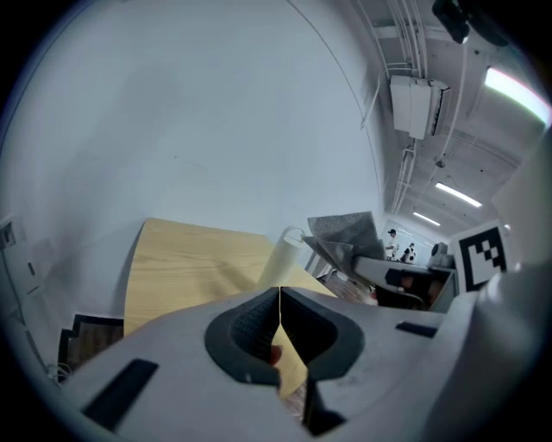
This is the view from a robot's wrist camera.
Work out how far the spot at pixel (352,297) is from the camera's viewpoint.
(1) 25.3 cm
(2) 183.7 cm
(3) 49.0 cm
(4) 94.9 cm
2
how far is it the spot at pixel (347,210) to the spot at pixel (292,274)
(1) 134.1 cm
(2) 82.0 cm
1
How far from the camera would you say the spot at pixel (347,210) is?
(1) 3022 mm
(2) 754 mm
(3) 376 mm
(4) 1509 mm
4
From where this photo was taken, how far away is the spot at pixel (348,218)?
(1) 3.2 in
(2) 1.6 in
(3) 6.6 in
3
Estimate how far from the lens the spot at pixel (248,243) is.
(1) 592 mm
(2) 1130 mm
1
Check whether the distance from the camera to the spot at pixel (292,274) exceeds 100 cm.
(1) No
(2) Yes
1
